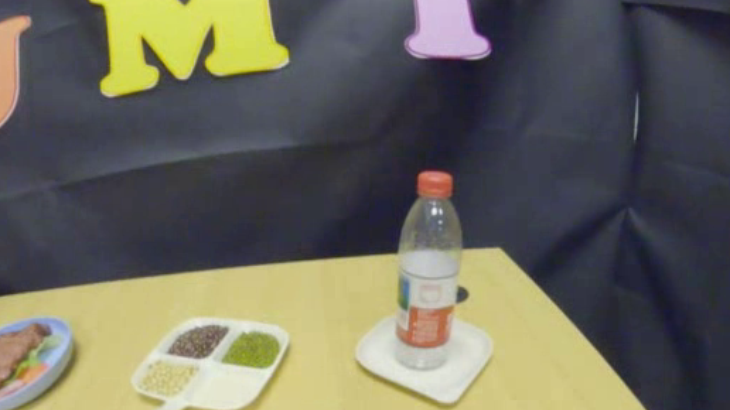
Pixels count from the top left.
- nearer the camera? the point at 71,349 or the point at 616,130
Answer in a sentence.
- Depth-wise, of the point at 71,349 and the point at 616,130, the nearer is the point at 71,349.
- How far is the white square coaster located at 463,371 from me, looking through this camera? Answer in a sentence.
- In camera coordinates, the white square coaster located at 463,371 has a depth of 43.5cm.
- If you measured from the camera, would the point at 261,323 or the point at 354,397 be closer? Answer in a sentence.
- Between the point at 261,323 and the point at 354,397, the one more in the foreground is the point at 354,397.
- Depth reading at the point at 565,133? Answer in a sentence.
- In camera coordinates, the point at 565,133 has a depth of 88.8cm.
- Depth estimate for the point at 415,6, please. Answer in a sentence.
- From the viewpoint of this photo, the point at 415,6 is 81.2cm away.
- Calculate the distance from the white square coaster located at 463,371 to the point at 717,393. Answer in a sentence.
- In the real scene, the white square coaster located at 463,371 and the point at 717,393 are separated by 61.7cm, point to point.
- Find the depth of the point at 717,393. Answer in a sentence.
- In camera coordinates, the point at 717,393 has a depth of 59.4cm.
